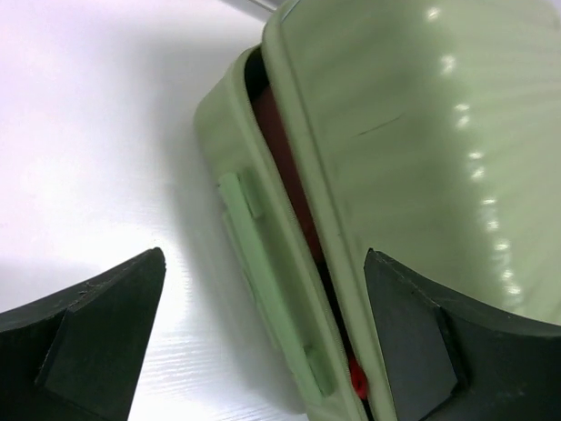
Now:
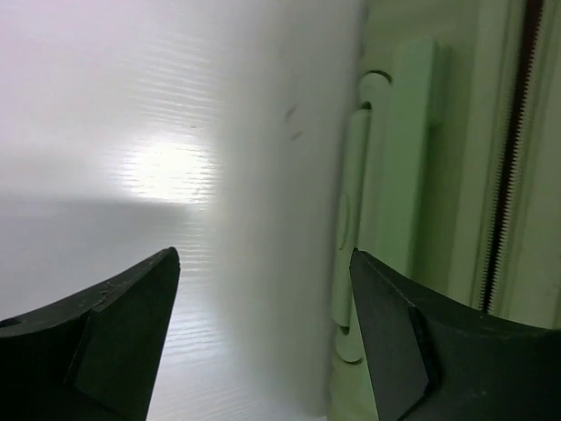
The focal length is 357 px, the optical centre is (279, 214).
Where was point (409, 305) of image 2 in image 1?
on the gripper
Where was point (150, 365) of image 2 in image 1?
on the gripper
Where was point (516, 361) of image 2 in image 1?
on the gripper
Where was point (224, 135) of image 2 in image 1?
[181, 184]
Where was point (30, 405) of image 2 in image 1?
on the gripper
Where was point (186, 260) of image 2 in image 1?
hidden
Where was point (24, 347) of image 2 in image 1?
on the gripper
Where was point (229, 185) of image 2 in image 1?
[185, 215]
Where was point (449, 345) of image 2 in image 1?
on the gripper
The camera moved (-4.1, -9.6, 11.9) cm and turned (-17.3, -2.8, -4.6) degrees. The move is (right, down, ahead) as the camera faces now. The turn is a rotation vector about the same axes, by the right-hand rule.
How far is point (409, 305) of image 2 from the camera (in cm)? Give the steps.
In image 1: it moves with the camera, so can't triangulate
Depth by eye ~ 8.6 cm
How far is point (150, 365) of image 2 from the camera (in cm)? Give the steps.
In image 1: it moves with the camera, so can't triangulate
Depth by eye ~ 11.8 cm
